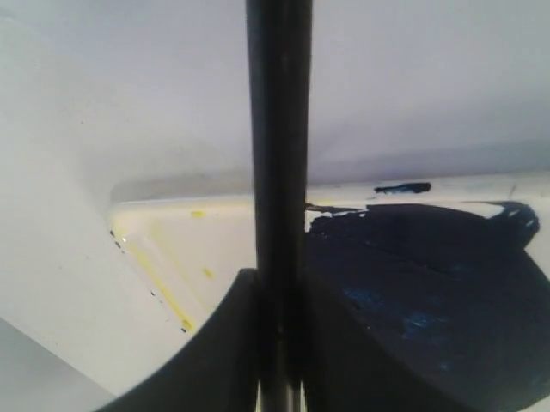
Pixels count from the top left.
Pick the nearer of point <85, 190> and point <446, 40>.
point <446, 40>

If I'm looking through this camera, how far away is point <534, 168> (metres)? Number only.
0.119

Depth reading at point <274, 362> (metres)? Number only.
0.103

How long would a straight line from point <534, 168> to point <77, 148> be (metres)? Number only.
0.187

Is the distance from the camera to point <77, 148> smaller than the distance from the camera to point <239, 138>?
No.

Report the depth value at point <512, 124>. Answer in metres. Number only.
0.115

Measure the straight-line distance from point <274, 362> to point <512, 124>. Answer in metres. Number only.
0.088

